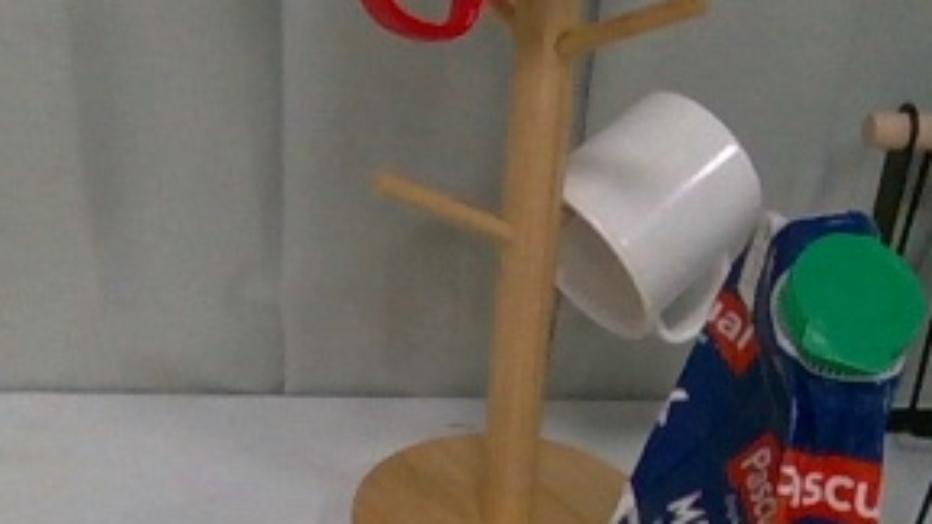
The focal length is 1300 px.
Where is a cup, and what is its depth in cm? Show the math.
Position in the image: (661, 189)
Endpoints: (594, 318), (708, 111)
Apparent span = √((708 - 594)² + (318 - 111)²) = 236 px
Real span ≈ 8.7 cm
Depth = focal length · real span / apparent span = 1300 · 8.7 / 236 = 47.9 cm
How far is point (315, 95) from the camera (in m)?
0.513
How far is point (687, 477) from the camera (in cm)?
35.4
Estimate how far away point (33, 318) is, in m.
0.588
